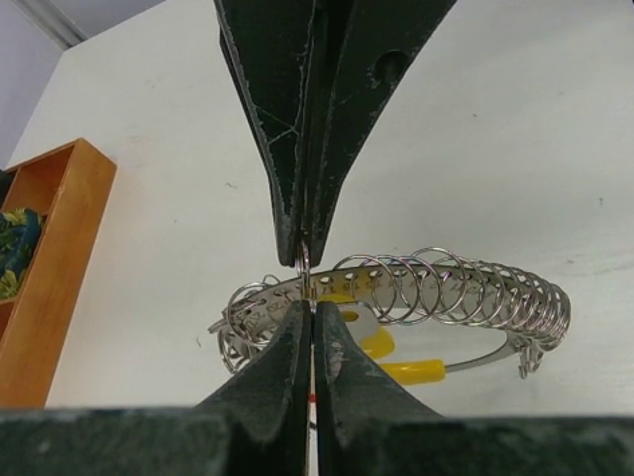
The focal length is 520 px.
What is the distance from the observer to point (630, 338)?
0.781 ft

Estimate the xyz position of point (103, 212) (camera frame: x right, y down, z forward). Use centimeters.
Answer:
(-20.6, -2.5, 50.8)

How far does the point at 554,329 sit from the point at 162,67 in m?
0.54

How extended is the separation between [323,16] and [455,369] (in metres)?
0.21

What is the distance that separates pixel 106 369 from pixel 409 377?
0.841ft

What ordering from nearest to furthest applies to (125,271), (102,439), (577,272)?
(102,439) → (577,272) → (125,271)

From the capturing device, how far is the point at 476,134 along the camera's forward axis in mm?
340

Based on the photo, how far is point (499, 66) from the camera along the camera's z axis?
1.188 ft

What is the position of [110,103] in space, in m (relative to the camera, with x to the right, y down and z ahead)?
(-0.245, -0.159, 0.624)

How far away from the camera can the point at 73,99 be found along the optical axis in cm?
68.3

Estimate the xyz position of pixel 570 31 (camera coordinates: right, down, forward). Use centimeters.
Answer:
(17.0, -13.9, 34.8)

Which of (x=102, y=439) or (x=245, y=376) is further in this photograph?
(x=245, y=376)

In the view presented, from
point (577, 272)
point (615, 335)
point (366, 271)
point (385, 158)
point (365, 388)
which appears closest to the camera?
point (365, 388)

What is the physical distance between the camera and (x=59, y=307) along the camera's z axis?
437 mm

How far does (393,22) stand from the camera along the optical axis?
9.8cm

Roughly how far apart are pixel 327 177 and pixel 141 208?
38.1 centimetres

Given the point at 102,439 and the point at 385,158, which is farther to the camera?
the point at 385,158

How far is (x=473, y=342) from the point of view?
10.71 inches

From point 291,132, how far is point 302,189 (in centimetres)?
2.0

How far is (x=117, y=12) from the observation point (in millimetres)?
794

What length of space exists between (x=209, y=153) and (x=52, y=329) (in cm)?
19.8

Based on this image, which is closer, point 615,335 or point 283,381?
point 283,381

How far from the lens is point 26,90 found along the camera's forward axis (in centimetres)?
75.1
